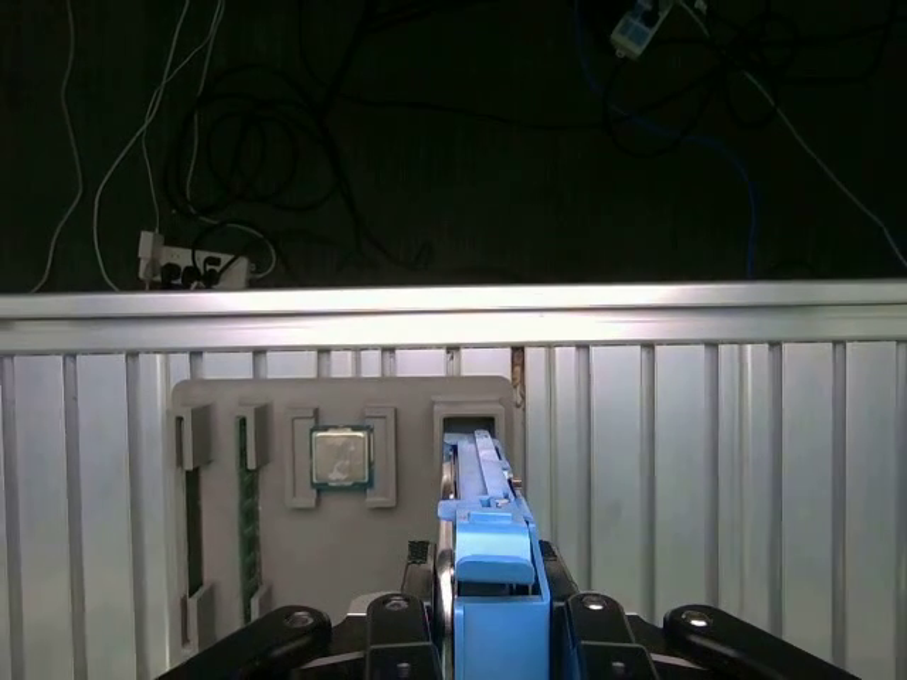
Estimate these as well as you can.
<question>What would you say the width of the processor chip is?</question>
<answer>Something like 3.6 centimetres.</answer>
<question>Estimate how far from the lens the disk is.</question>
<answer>Its depth is about 17.0 centimetres.</answer>
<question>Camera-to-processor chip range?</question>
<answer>Around 32.5 centimetres.</answer>
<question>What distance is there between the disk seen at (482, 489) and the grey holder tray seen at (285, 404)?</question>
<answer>Roughly 19.8 centimetres in a straight line.</answer>
